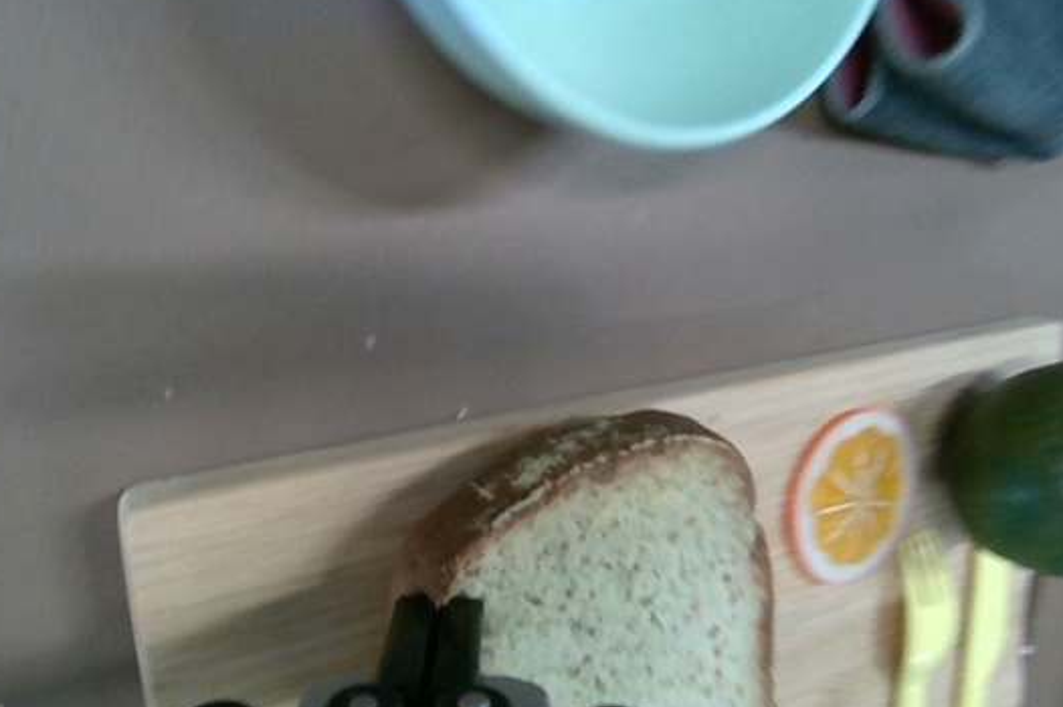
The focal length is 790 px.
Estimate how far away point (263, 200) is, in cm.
17.1
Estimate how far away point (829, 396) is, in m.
0.243
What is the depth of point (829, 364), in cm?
24.5
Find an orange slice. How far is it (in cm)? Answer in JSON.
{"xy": [849, 493], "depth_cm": 24.9}
